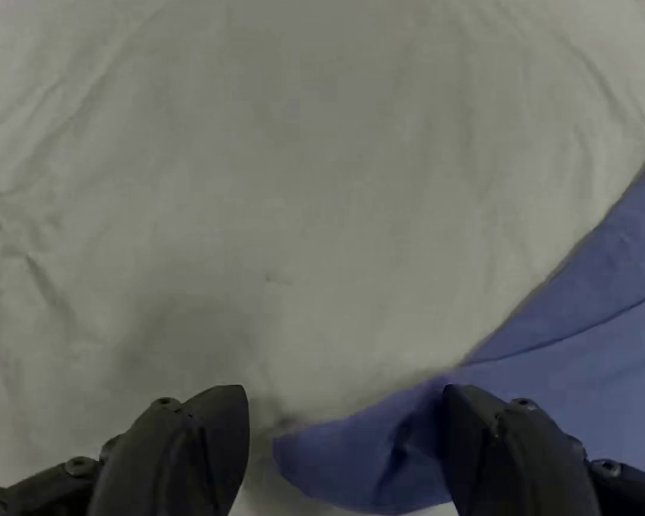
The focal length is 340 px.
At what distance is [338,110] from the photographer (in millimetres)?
155

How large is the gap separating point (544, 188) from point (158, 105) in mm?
205

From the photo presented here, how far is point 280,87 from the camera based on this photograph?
159mm

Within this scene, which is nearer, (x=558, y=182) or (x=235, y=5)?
(x=558, y=182)

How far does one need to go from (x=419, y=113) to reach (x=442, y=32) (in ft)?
0.282

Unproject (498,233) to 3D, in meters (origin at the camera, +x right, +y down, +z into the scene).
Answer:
(0.079, -0.010, 0.138)

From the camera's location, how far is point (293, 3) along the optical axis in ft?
0.610

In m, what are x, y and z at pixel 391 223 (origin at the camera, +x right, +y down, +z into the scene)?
(0.029, -0.014, 0.141)

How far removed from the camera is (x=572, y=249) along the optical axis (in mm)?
137

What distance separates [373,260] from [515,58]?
0.180m

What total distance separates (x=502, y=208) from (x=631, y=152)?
0.439ft

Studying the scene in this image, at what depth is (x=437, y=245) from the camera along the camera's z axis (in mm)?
137

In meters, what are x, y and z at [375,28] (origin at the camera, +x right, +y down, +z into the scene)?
(0.032, -0.144, 0.179)

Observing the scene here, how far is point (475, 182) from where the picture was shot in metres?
0.143

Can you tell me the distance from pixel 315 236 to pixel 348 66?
0.330 feet

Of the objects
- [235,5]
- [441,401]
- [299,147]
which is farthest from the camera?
[235,5]

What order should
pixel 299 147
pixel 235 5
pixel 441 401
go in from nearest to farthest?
pixel 441 401, pixel 299 147, pixel 235 5

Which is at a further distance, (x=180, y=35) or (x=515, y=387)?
(x=180, y=35)

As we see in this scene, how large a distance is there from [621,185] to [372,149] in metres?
0.156

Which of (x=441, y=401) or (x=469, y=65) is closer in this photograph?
(x=441, y=401)

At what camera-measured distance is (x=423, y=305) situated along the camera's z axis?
131mm

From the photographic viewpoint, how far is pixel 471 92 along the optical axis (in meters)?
0.163

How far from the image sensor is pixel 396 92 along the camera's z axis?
0.160 metres
